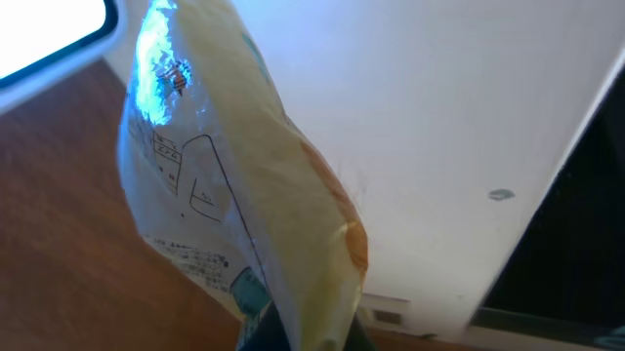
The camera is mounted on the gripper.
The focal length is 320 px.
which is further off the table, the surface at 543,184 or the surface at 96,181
The surface at 543,184.
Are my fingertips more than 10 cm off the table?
Yes.
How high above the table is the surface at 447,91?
Around 28.1 cm.
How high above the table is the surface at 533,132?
Around 34.3 cm.
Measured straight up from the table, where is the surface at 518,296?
Around 43.2 cm.
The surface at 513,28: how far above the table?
Around 31.2 cm.
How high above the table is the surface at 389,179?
Around 23.8 cm.
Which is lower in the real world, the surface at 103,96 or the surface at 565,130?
The surface at 103,96.
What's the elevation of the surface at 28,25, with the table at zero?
Around 8.0 cm.
